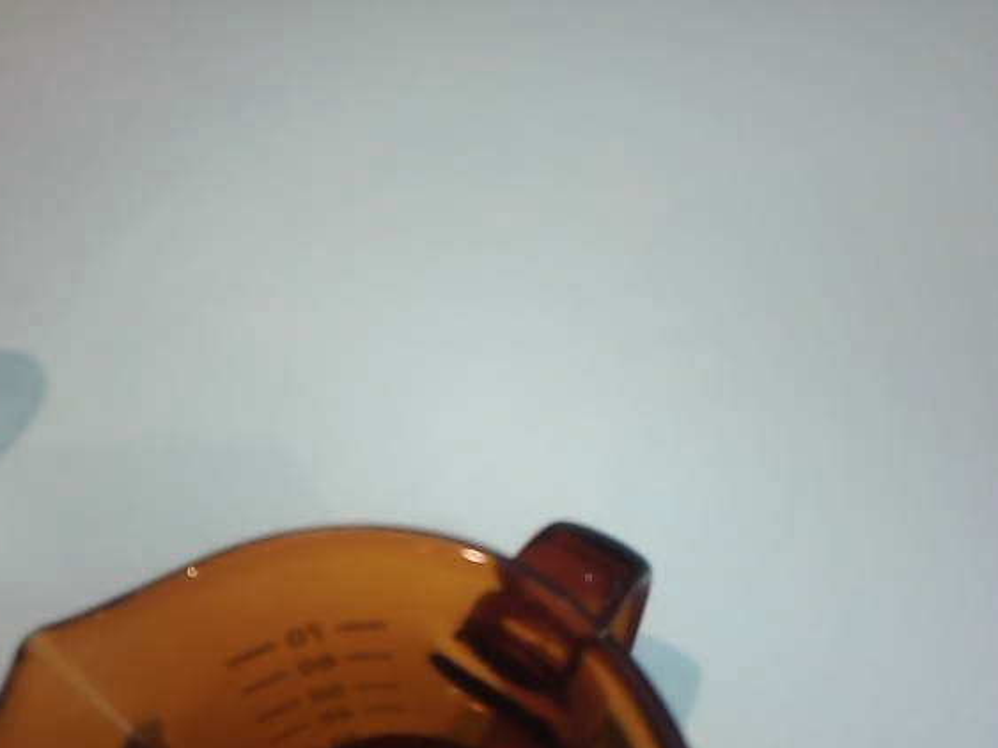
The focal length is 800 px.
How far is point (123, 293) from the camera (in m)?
0.216
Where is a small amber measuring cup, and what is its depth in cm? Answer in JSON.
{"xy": [346, 711], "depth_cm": 9.5}
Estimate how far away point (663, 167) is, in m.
0.214
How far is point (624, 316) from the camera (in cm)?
18.1
